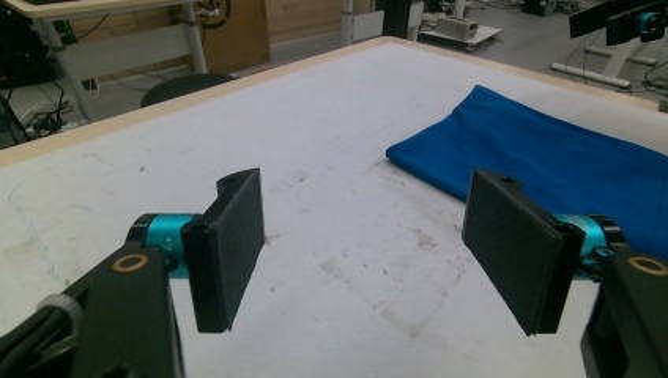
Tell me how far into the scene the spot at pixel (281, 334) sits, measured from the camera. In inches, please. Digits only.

7.7

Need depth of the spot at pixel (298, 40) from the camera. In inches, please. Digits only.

113.4

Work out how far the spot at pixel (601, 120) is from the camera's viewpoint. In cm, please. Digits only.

41.9

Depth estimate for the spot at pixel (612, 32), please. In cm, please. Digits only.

31.1

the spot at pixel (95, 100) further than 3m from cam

No.

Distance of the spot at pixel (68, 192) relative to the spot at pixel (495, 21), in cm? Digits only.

407.2

